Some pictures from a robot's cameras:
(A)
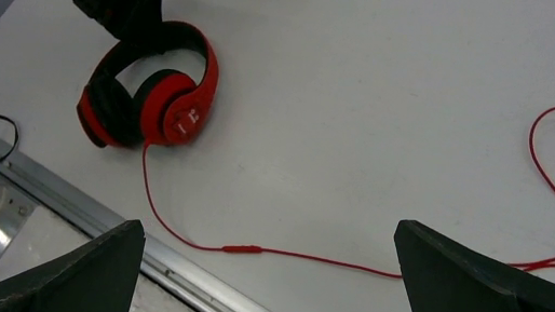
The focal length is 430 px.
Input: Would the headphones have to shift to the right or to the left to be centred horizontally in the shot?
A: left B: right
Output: B
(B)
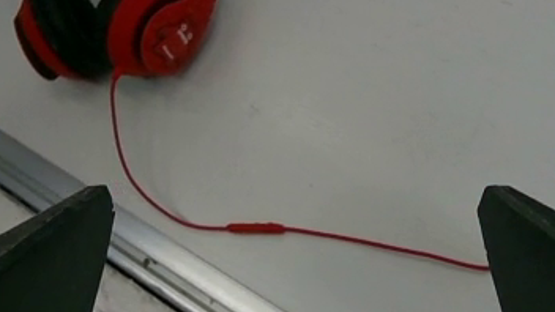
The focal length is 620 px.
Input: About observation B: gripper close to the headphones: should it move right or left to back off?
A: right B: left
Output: A
